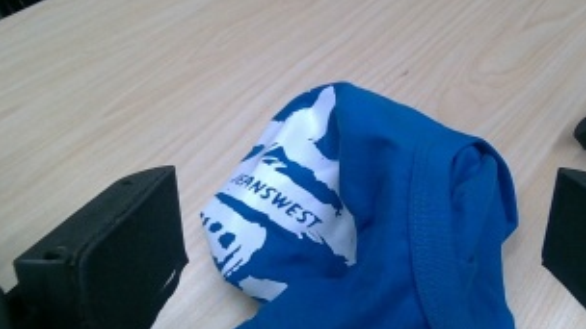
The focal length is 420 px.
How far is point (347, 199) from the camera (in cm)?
18.7
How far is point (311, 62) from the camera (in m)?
0.32
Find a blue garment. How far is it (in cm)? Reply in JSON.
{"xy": [359, 218], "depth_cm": 18.5}
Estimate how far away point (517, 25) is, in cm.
34.0
